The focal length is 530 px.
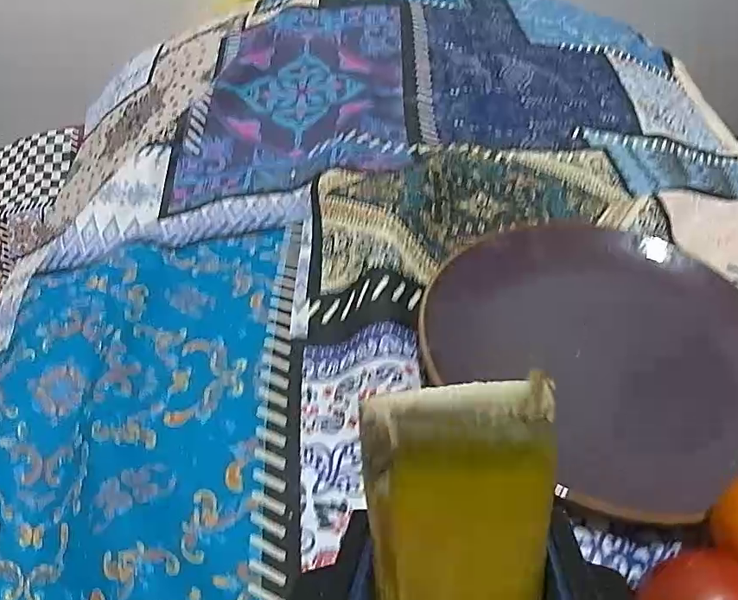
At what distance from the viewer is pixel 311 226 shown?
0.334 meters

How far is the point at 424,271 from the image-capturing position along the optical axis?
0.288m

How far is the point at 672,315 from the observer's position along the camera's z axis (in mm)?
252

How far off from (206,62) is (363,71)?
0.559ft

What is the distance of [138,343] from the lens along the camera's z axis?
0.843 ft

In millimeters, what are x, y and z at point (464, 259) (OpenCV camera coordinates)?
(48, -21, 270)

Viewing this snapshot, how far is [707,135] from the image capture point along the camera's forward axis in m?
0.462

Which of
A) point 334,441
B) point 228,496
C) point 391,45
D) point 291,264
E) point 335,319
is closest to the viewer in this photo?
point 228,496

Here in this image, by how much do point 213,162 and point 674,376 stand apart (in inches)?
14.13

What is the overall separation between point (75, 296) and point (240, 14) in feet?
1.389

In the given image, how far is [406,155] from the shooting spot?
15.45 inches

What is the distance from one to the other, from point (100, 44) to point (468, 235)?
1273 millimetres

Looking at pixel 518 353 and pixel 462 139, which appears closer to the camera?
pixel 518 353

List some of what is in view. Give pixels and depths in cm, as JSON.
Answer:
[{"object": "purple plate", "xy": [617, 368], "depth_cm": 22.8}, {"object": "patchwork cloth", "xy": [116, 394], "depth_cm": 22.6}]

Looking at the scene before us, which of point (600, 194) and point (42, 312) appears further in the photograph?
point (600, 194)

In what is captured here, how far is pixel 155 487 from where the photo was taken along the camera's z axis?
0.188 metres

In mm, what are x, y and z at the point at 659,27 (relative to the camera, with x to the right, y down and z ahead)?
(848, -909, 1337)

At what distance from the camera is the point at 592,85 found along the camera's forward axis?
461mm
